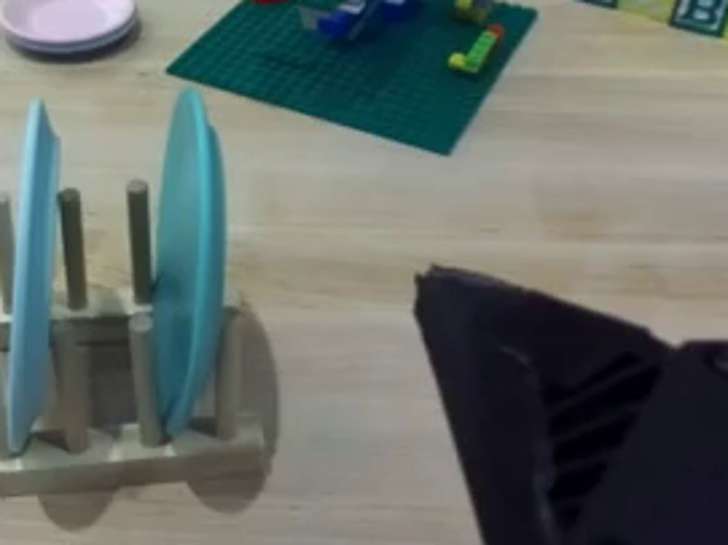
How far into the scene is the rack at pixel (100, 433), counting from the camera (inches)? Digits only.
Answer: 13.0
Now determine: the spot at pixel (463, 28) or the light blue plate at pixel (30, 275), which is farther from the camera?
Answer: spot at pixel (463, 28)
Of the two, the teal plate at pixel (184, 261) and the spot at pixel (372, 484), which one is farther back?
Answer: spot at pixel (372, 484)
